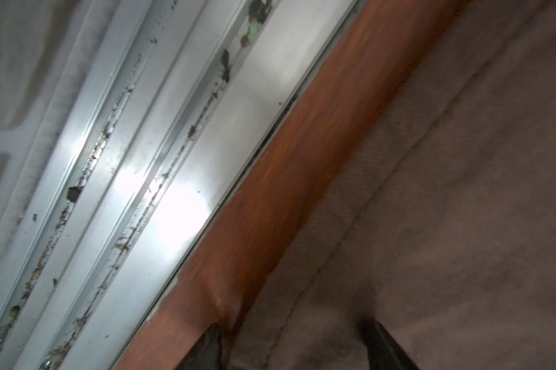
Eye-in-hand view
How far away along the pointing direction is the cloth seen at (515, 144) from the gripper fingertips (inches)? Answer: 0.5 in.
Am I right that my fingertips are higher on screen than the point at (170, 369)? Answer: Yes.
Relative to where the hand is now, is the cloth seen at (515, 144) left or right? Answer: Right.
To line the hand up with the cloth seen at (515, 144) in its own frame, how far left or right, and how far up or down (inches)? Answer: 2.8 in to the right, 2.7 in up.
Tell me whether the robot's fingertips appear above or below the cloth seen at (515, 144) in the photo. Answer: Below.
